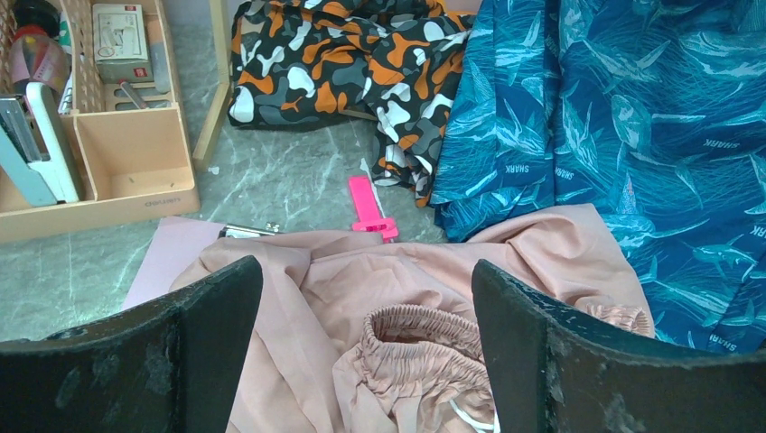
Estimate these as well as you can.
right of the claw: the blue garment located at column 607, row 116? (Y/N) Y
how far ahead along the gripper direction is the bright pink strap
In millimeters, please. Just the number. 236
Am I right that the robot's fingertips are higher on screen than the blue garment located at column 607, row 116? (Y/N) N
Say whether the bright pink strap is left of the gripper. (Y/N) Y
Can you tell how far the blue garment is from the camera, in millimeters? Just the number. 423
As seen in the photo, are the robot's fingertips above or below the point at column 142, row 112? below
